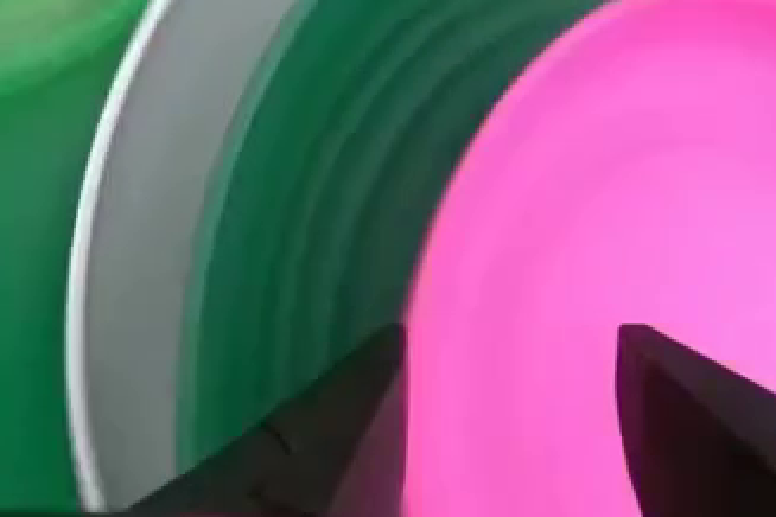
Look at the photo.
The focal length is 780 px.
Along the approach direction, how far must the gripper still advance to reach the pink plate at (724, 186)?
~9.1 centimeters.

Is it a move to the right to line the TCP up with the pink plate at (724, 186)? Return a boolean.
True

